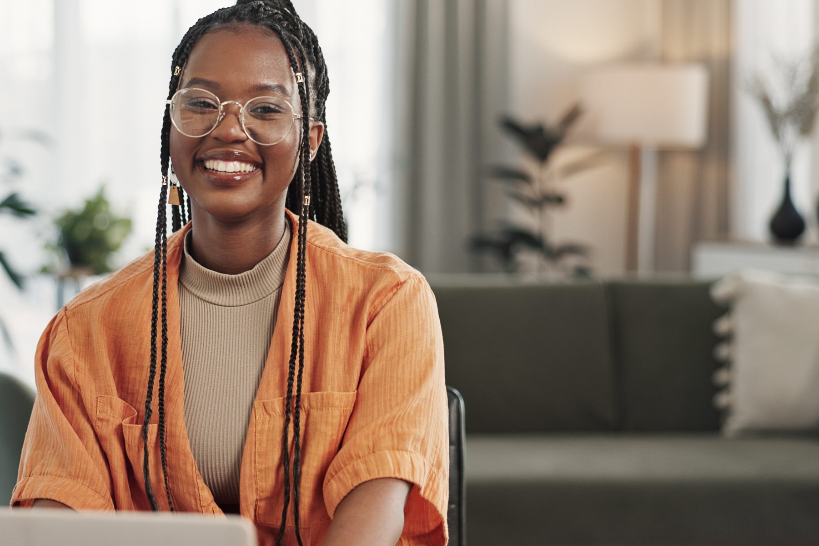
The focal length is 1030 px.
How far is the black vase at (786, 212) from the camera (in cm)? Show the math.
Edge pixels: (783, 179), (802, 235)
Actual size ≈ 21.3 cm
Size in the image = √((802 - 783)² + (235 - 179)²) = 59 px
Distance = focal length · actual size / size in the image = 1030 · 21.3 / 59 = 371.8 cm
